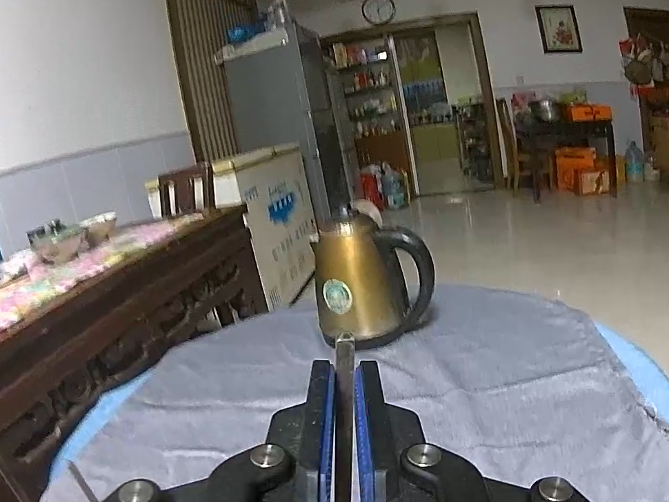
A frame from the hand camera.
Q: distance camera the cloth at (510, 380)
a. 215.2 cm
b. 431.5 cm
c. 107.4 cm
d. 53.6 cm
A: d. 53.6 cm
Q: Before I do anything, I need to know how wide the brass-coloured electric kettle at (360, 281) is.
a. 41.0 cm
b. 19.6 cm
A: b. 19.6 cm
